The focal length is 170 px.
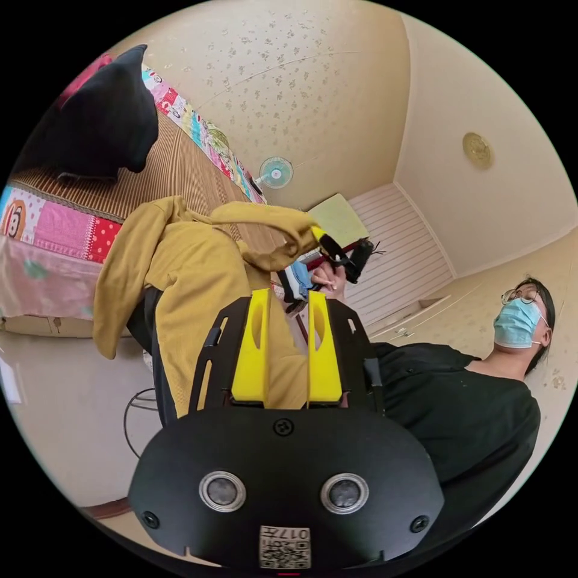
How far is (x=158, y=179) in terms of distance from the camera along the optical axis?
328 mm

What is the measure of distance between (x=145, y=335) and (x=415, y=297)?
339.5 cm

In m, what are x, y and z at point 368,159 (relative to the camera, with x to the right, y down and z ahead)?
(1.280, -2.241, 2.115)

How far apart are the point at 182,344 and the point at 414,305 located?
3.262 m

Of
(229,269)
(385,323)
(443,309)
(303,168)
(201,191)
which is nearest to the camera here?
(229,269)

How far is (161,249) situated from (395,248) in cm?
335.7

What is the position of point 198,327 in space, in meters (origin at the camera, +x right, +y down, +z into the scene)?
(-0.117, 0.042, 0.191)

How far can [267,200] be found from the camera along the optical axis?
2.363m

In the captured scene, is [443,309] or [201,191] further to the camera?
[443,309]

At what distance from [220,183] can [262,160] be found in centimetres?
134.9

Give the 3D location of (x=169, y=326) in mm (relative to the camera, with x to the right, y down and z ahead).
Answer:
(-143, 37, 167)

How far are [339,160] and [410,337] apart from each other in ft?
8.342

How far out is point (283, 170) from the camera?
1.631 m

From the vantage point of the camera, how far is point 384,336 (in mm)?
1655

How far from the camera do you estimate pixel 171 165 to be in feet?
1.322

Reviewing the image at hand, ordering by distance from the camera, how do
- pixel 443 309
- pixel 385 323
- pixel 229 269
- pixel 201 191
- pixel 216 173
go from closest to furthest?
pixel 229 269 → pixel 201 191 → pixel 216 173 → pixel 443 309 → pixel 385 323

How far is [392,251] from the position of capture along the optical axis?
273.1 centimetres

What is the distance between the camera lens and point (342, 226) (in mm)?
2684

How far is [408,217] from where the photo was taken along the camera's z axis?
8.801 feet

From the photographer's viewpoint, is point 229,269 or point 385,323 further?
point 385,323

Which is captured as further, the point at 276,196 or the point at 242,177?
the point at 276,196

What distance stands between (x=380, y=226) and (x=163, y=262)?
3.436 meters

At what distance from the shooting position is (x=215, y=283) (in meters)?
0.235
